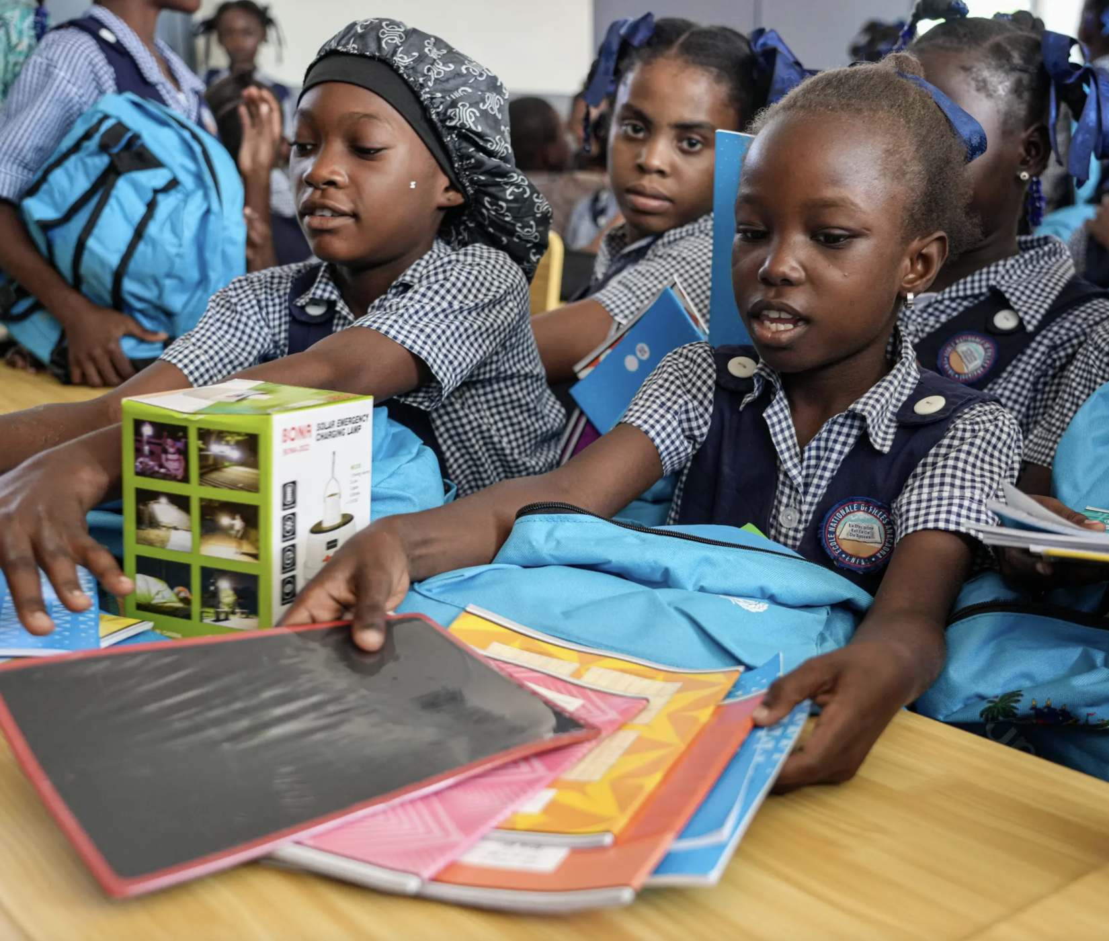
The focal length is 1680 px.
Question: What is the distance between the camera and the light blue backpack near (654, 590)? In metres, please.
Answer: About 0.951m

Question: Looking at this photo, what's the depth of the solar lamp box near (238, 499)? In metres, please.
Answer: About 0.912m

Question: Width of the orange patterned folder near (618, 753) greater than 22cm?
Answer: Nope

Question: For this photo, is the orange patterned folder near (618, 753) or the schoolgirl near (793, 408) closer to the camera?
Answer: The orange patterned folder

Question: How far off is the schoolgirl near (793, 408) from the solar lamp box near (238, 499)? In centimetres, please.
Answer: About 45.8cm

